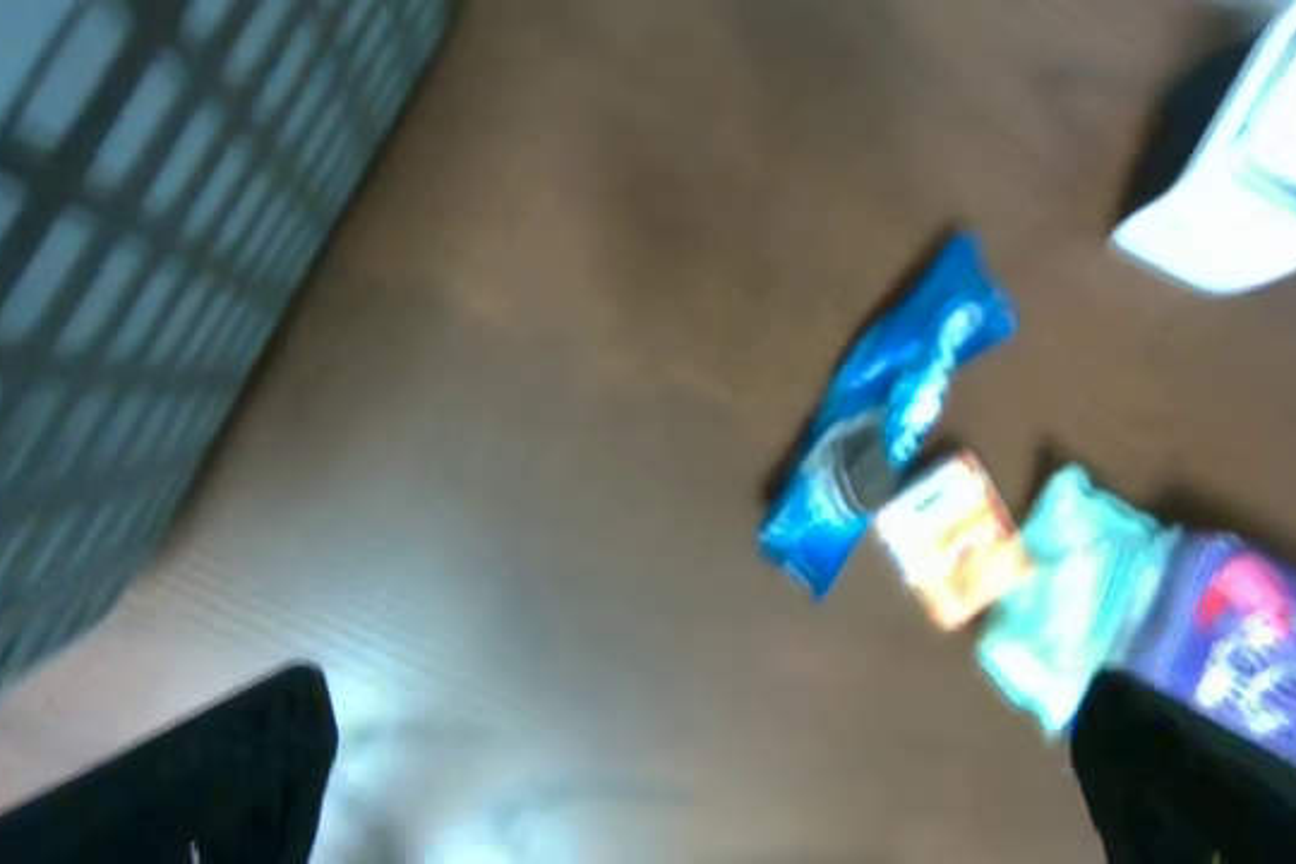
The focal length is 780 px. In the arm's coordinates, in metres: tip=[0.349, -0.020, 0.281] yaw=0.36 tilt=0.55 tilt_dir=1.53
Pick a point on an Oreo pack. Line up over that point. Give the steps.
Oreo pack: pixel (891, 409)
Going straight down, the gripper lands at: (557, 530)
Offset right in the picture ≈ 0.155 m
Offset up in the picture ≈ 0.060 m
Picture right, in the arm's axes = (cos(yaw), sin(yaw)) = (cos(0.36), sin(0.36)) = (0.936, 0.352)
Picture up, in the arm's axes = (-sin(yaw), cos(yaw)) = (-0.352, 0.936)
Move = offset right * picture right + offset up * picture up = 0.155 * (0.936, 0.352) + 0.060 * (-0.352, 0.936) = (0.124, 0.111) m
New position = tip + move = (0.349, -0.020) + (0.124, 0.111) = (0.473, 0.091) m
Length of the move = sqrt(0.124^2 + 0.111^2) = 0.166 m
Already lined up (within 0.02 m)? 0.166 >= 0.02, so no
